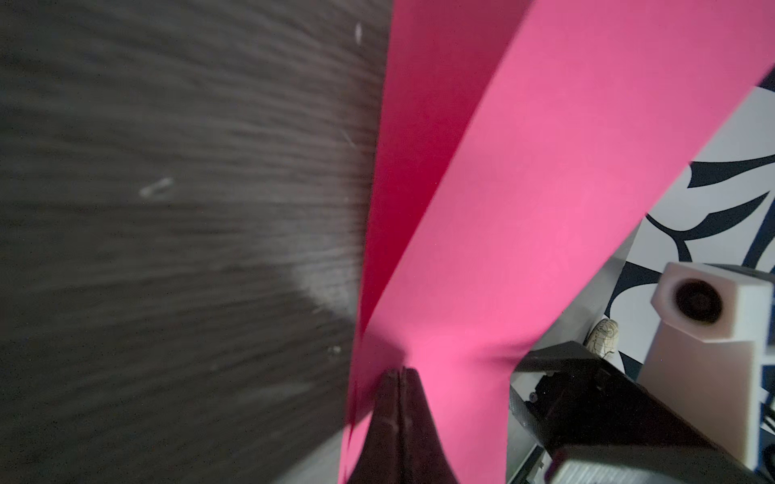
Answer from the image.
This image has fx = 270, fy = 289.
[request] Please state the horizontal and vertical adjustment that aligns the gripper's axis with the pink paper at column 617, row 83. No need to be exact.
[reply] 2 in right and 3 in up, roughly.
